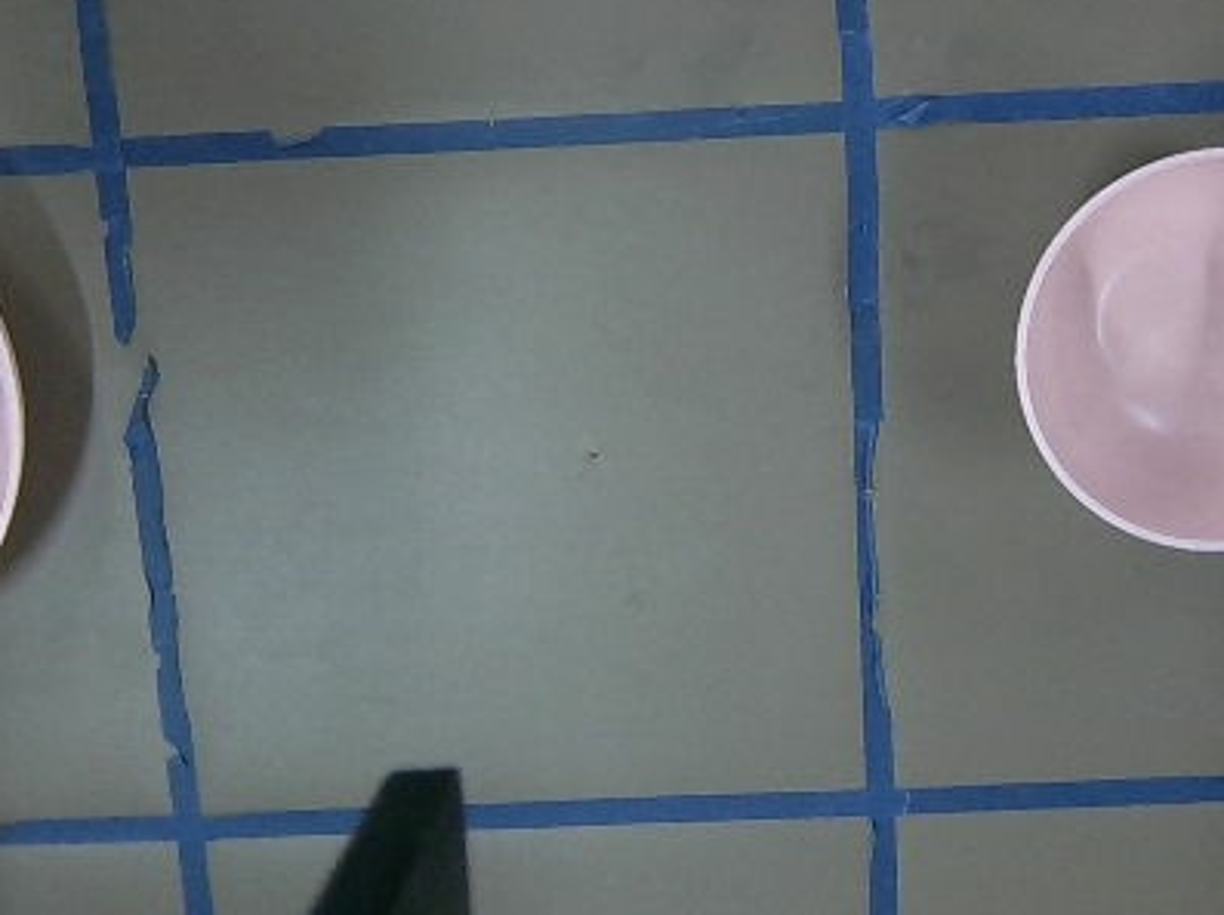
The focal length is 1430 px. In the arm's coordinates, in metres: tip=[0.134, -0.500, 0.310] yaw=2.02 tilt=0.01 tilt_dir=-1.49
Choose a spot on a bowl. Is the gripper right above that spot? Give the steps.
Bowl: pixel (1222, 352)
Spot straight below the gripper: (841, 360)
Gap right in the image ≈ 0.123 m
Gap up in the image ≈ 0.001 m
Image right, in the arm's axes = (cos(yaw), sin(yaw)) = (cos(2.02), sin(2.02)) = (-0.434, 0.901)
Image up, in the arm's axes = (-sin(yaw), cos(yaw)) = (-0.901, -0.434)
Move = gap right · image right + gap up · image up = 0.123 · (-0.434, 0.901) + 0.001 · (-0.901, -0.434) = (-0.054, 0.110) m
Goal = tip + move = (0.134, -0.500) + (-0.054, 0.110) = (0.080, -0.390) m
Length of the move = √((-0.054)² + 0.110²) = 0.123 m
Lined up (within 0.02 m)? 0.123 ≥ 0.02, so no
